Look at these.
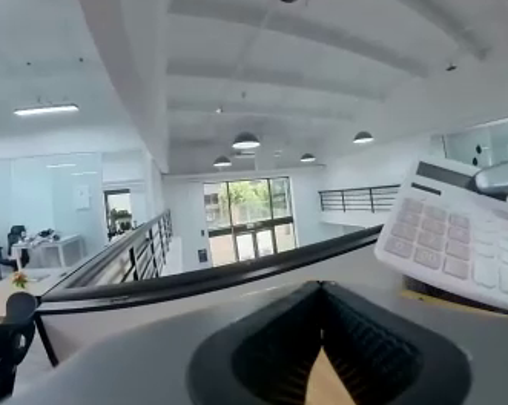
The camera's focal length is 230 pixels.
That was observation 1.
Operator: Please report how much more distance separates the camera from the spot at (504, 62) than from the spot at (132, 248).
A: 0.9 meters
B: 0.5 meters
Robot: B
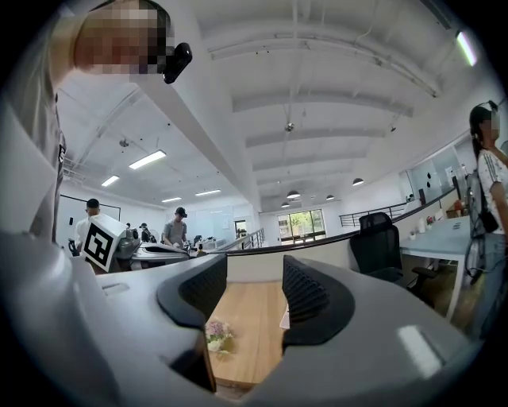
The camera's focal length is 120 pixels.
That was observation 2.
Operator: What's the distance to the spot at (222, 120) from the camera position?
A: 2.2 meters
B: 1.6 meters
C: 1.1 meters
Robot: B
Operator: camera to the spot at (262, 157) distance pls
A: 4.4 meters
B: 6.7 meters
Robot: A
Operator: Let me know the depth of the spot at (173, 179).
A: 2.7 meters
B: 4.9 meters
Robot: B
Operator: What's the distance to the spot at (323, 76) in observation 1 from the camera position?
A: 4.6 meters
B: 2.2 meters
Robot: A
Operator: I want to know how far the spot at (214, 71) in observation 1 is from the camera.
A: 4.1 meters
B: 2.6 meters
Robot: A
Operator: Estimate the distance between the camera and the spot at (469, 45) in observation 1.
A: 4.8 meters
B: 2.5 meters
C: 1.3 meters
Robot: B
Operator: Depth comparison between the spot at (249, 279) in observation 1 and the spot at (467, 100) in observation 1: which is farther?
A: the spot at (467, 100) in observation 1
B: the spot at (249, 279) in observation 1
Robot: A
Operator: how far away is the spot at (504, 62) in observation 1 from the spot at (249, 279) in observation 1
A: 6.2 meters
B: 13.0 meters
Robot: A
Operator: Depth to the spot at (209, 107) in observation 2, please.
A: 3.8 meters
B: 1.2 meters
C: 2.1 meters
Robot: B
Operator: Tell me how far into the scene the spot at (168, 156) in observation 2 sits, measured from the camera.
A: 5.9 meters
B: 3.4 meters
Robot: B
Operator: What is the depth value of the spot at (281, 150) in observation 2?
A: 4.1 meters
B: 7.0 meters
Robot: A
